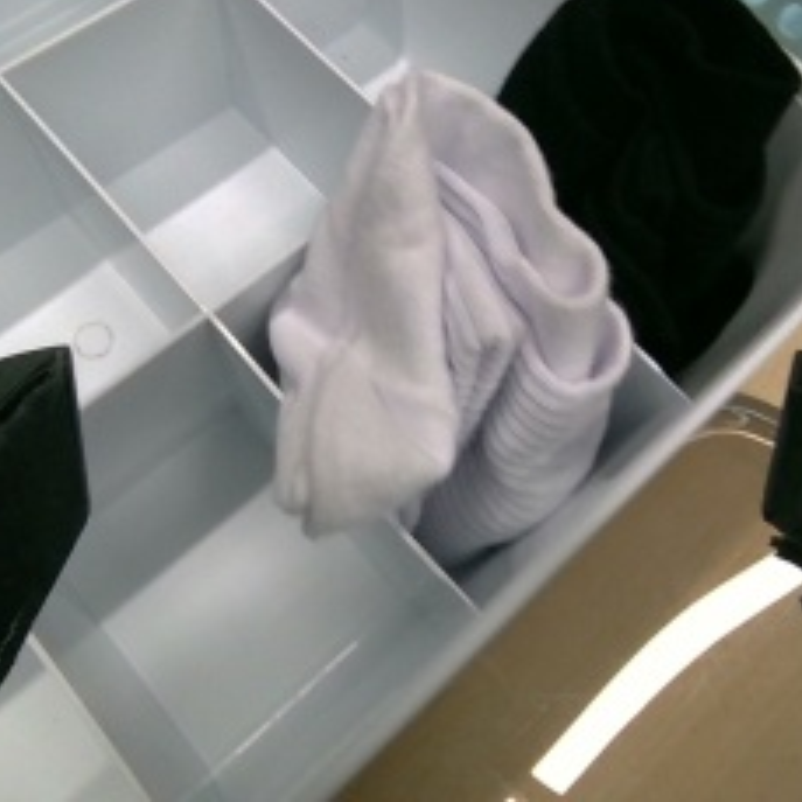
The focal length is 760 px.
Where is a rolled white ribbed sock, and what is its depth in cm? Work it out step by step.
Position in the image: (446, 358)
Endpoints: (362, 525), (544, 161)
Size in the image = sqrt((544 - 362)^2 + (525 - 161)^2) = 407 px
True size: about 7.4 cm
Depth = focal length * true size / size in the image = 760 * 7.4 / 407 = 13.8 cm
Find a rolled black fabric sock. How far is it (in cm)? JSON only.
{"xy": [656, 120], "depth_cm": 16.1}
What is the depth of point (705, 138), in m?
0.156
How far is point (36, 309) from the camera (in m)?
0.211
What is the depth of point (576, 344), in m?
0.136
